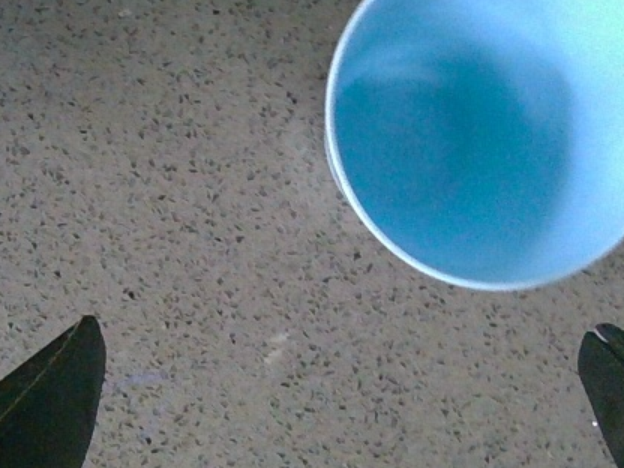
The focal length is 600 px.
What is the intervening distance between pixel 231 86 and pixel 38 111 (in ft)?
0.220

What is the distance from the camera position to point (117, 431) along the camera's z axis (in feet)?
0.681

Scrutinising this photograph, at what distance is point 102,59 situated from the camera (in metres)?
0.201

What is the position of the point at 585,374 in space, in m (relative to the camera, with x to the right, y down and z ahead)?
(0.047, 0.024, 0.104)

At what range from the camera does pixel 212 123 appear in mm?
206

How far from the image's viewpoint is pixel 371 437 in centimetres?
21.8

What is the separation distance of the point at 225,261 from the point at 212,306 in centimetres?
1.6

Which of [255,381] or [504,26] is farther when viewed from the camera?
[255,381]

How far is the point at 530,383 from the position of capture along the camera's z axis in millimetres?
223

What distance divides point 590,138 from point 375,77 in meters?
0.080

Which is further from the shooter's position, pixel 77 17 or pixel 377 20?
pixel 77 17

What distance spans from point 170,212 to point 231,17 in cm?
7.1

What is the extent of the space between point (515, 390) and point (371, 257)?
72 millimetres

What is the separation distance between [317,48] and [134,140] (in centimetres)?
7.1

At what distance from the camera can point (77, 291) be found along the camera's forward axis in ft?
0.668

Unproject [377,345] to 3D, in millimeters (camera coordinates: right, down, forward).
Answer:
(23, 40, 216)

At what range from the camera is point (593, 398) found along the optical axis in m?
0.102

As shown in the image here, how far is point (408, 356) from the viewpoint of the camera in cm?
21.8

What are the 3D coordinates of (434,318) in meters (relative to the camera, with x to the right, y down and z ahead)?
(0.044, 0.030, 0.218)

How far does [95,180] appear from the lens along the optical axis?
203 millimetres
